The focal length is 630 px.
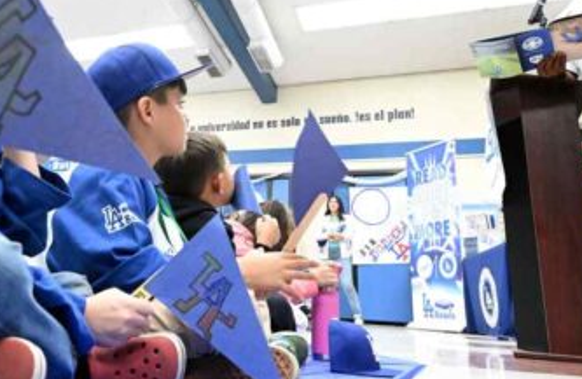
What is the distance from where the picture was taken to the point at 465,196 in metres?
5.69

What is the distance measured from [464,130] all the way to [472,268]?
2.03 m

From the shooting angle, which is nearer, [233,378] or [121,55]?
[233,378]

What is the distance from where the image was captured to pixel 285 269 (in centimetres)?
91

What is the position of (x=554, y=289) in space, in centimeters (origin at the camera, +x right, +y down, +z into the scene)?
(69, 26, 189)

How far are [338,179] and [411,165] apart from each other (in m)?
3.91

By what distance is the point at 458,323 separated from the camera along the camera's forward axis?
171 inches

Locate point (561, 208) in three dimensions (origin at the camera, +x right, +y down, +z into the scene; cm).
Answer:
(74, 4, 194)

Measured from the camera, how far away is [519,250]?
2.20 meters

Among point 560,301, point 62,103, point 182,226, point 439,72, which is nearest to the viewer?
point 62,103

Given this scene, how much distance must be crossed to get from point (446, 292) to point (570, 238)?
2632 millimetres

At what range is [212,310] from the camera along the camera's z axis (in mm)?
682

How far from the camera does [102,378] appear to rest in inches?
31.5

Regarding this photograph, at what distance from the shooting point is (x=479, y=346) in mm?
2727

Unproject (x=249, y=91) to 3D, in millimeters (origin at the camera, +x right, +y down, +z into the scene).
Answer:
(-446, -1009, 6344)

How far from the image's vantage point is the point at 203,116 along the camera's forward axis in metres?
6.39

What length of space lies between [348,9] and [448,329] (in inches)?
90.3

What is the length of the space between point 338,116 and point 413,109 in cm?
67

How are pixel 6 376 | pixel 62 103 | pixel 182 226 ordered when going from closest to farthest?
1. pixel 62 103
2. pixel 6 376
3. pixel 182 226

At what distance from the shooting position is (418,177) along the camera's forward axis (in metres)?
4.81

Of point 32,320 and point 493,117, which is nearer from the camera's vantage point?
point 32,320

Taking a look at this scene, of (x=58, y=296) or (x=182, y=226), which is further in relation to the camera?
(x=182, y=226)

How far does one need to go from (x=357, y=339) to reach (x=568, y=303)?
0.72m
